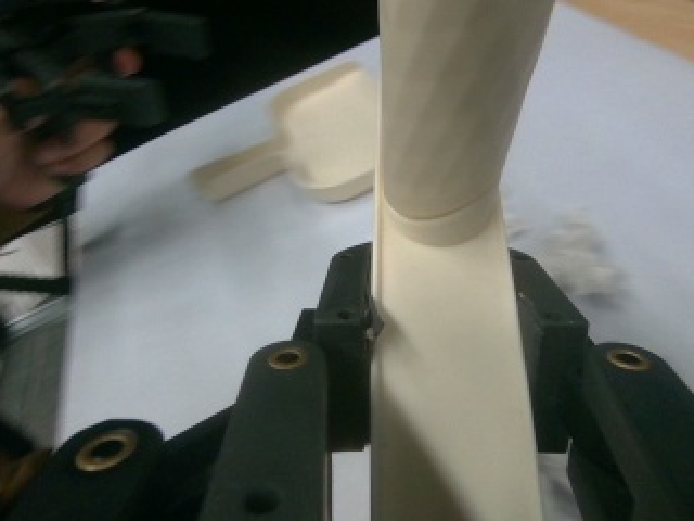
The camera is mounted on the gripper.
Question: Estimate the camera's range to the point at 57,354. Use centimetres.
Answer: 135.9 cm.

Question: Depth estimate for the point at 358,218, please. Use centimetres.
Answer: 33.5 cm.

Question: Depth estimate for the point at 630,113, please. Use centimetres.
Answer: 31.5 cm.

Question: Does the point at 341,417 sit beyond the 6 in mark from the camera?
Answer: No.

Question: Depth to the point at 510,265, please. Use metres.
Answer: 0.095 m.

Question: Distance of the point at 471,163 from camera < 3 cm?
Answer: No.

